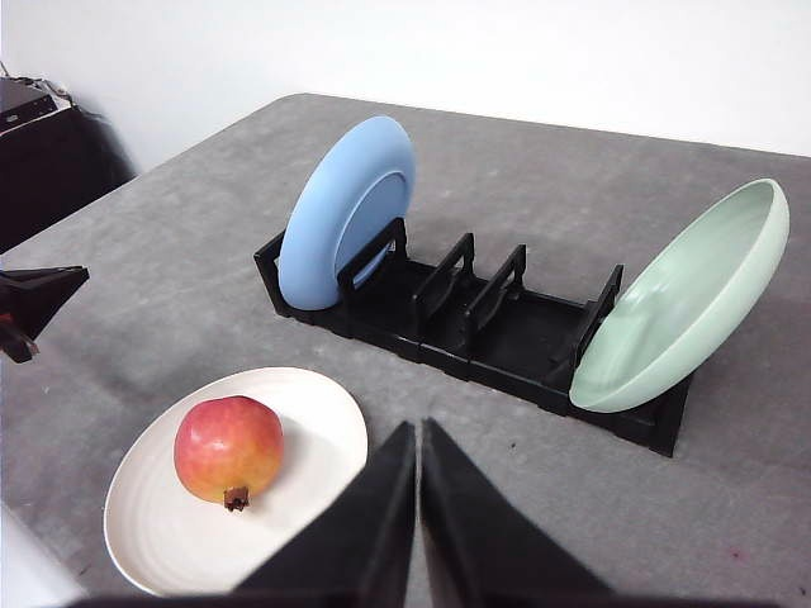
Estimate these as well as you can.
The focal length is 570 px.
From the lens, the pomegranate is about 412 millimeters away.
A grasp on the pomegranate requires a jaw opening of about 77 millimeters.
